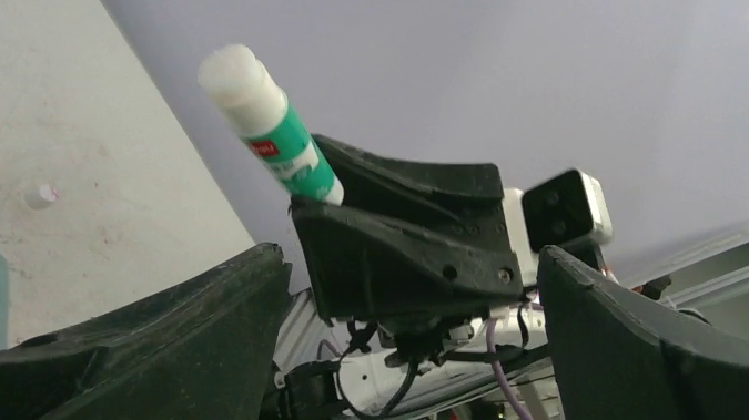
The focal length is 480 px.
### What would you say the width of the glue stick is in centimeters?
Maybe 1.7 cm.

